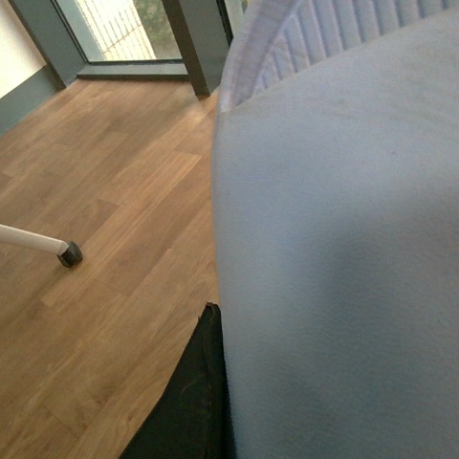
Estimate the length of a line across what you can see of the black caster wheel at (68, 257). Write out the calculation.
True size ≈ 5.0 cm
Opposite edges: (62, 264), (78, 248)
Size in the image = √((78 - 62)² + (264 - 248)²) = 23 px
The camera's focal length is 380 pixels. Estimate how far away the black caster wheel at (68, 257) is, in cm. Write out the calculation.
Distance = focal length · true size / size in the image = 380 · 5.0 / 23 = 82.6 cm
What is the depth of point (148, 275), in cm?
77.2
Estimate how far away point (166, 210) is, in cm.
89.7
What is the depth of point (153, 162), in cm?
106.8
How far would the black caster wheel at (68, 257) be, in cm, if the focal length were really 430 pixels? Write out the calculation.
Distance = focal length · true size / size in the image = 430 · 5.0 / 23 = 93.5 cm
